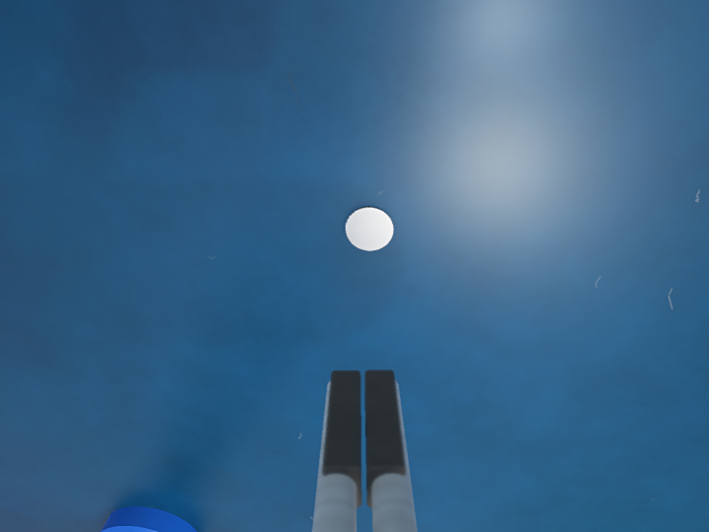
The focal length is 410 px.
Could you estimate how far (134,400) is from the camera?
0.298 meters

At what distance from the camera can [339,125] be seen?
0.186m

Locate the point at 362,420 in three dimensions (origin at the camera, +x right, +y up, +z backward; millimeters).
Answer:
(6, -110, -290)

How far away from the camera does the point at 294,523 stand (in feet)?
1.217

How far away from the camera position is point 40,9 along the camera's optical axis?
0.561ft

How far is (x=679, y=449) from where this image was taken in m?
0.281

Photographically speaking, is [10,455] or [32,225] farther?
[10,455]

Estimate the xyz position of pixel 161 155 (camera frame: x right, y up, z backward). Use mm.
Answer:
(-95, 54, -200)

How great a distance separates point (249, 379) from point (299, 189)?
144 millimetres

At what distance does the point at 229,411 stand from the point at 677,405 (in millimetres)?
300

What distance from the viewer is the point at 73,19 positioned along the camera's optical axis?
172 mm

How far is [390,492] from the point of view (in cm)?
7.4

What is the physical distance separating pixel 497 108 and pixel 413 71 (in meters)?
0.040

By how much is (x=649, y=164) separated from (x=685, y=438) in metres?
0.207

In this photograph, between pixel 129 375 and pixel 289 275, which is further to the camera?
pixel 129 375

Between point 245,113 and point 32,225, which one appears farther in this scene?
point 32,225

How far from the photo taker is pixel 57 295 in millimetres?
252
